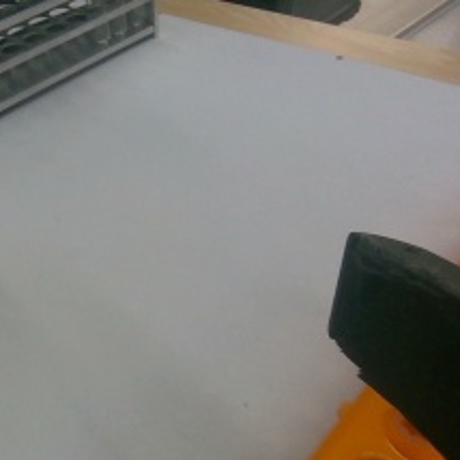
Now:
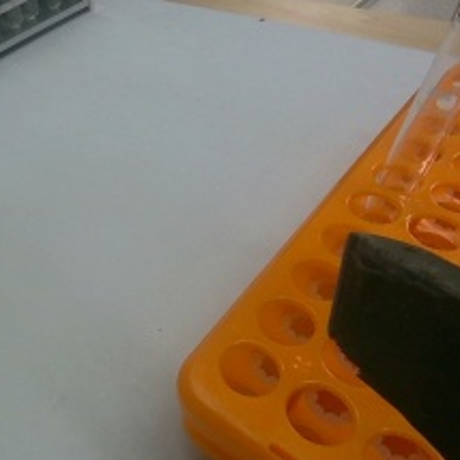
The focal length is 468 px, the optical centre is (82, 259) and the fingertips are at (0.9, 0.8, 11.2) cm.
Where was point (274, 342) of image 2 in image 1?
out of view
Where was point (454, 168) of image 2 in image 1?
out of view
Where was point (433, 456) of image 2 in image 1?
out of view
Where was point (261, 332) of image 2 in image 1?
[390, 446]
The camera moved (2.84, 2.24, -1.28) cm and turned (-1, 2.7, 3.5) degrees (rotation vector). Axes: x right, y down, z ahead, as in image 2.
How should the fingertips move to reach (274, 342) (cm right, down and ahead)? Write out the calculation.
In image 1: out of view, so can't triangulate
Estimated depth ≈ 15.1 cm
Right of the camera = (x - centre x) · depth / focal length = (274 - 82) · 15.1 / 468 = 6.2 cm
Down from the camera = (y - centre y) · depth / focal length = (342 - 259) · 15.1 / 468 = 2.7 cm
Offset = (right, down, depth) - fingertips = (6.2, 2.7, 15.1) - (0.9, 0.8, 11.2) = (5.3, 1.9, 3.9) cm
If I closed now, would that point be between the fingertips? no
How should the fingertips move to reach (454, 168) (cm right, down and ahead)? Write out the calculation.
In image 1: out of view, so can't triangulate
Estimated depth ≈ 19.3 cm
Right of the camera ≈ 15.5 cm
Down from the camera ≈ -3.8 cm
Offset = (right, down, depth) - fingertips = (15.5, -3.8, 19.3) - (0.9, 0.8, 11.2) = (14.6, -4.6, 8.1) cm
If I closed now, would that point be between the fingertips? no
